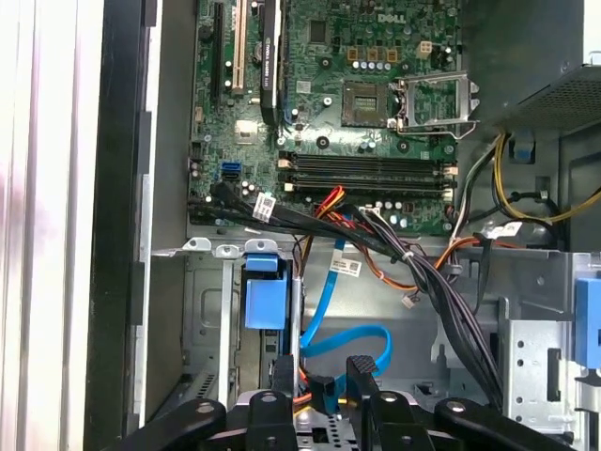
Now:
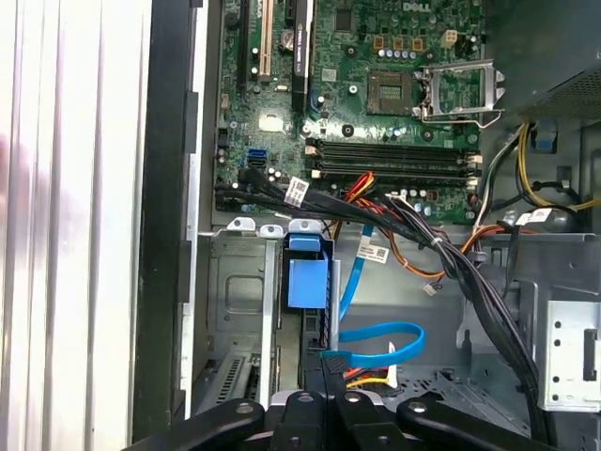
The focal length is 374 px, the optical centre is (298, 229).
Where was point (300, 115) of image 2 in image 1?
[273, 127]
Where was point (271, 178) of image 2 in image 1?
[245, 191]
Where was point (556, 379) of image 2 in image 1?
[519, 399]
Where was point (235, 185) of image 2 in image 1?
[208, 199]
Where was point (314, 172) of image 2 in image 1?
[287, 185]
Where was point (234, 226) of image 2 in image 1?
[190, 247]
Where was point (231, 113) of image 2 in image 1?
[205, 126]
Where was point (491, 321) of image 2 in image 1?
[458, 338]
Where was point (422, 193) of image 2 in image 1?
[397, 205]
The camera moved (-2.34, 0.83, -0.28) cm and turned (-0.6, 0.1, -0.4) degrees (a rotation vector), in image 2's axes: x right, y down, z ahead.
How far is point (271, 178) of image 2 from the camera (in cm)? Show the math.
In image 1: (245, 191)
Lens distortion: small
Corrected for the turn = (245, 191) rotated by (0.6, -0.1, 0.4) degrees = (245, 187)
Disparity in x = 245 - 271 = -26 px
Pixels from centre = 245 - 298 = -53 px
Depth = (focal length · move right - pixels from centre · move ahead) / disparity = (374 · (-2.34) - (-53) · (-0.28)) / (-26) = (-875.16 - 14.84) / (-26) = -890 / (-26) = 34.2 cm
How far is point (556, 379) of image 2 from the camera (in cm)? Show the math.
In image 1: (519, 399)
Lens distortion: small
Corrected for the turn = (519, 399) rotated by (0.6, -0.1, 0.4) degrees = (516, 396)
Disparity in x = 516 - 556 = -40 px
Pixels from centre = 516 - 298 = 218 px
Depth = (focal length · move right - pixels from centre · move ahead) / disparity = (374 · (-2.34) - 218 · (-0.28)) / (-40) = (-875.16 - (-61.04)) / (-40) = -814.12 / (-40) = 20.4 cm
